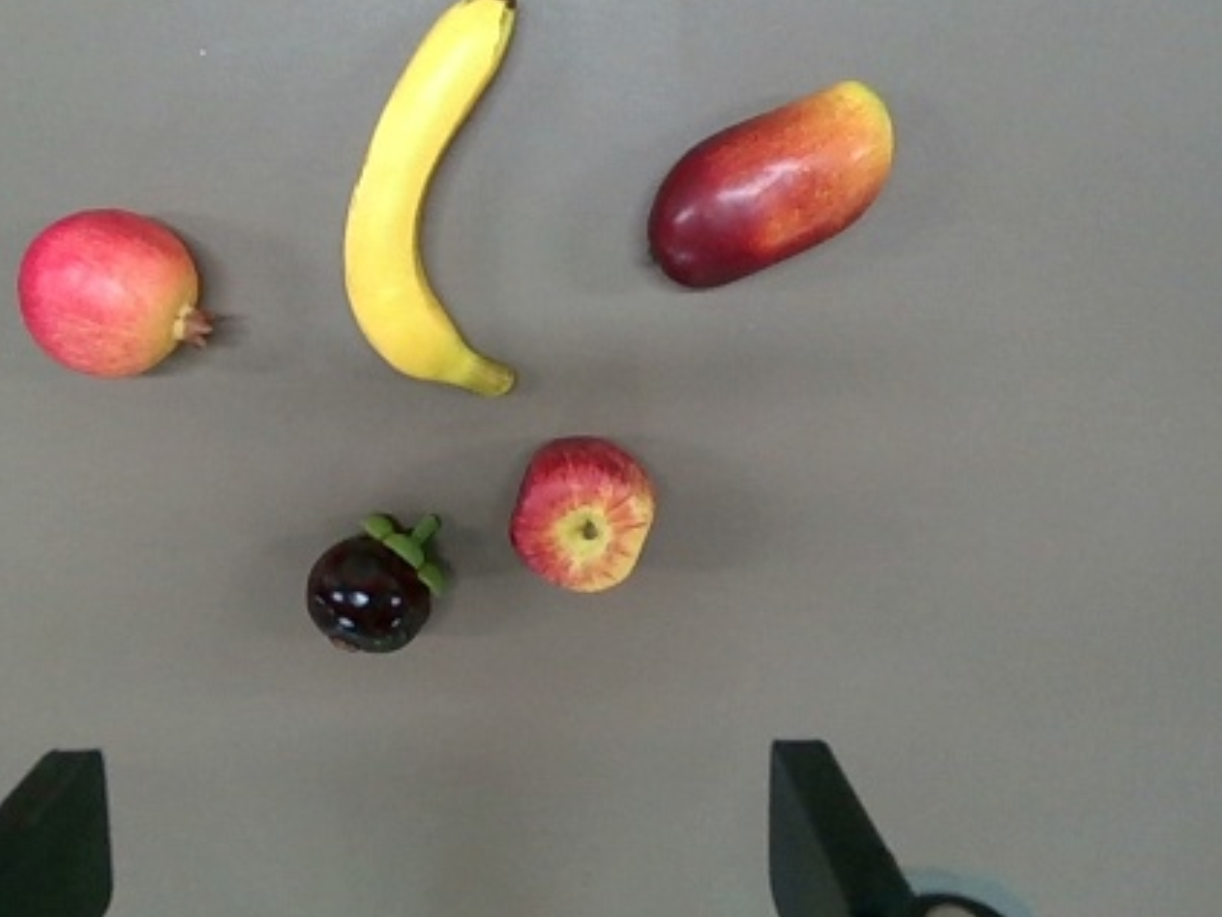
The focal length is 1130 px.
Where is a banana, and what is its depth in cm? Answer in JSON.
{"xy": [402, 317], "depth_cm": 52.2}
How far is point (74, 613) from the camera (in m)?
0.595
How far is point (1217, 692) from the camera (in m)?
0.589
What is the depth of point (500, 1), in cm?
49.8
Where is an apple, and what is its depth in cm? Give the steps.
Position in the image: (587, 500)
Edges: (558, 585), (606, 442)
Apparent size = √((606 - 558)² + (585 - 442)²) = 151 px
Actual size ≈ 7.0 cm
Depth = focal length · actual size / apparent size = 1130 · 7.0 / 151 = 52.4 cm
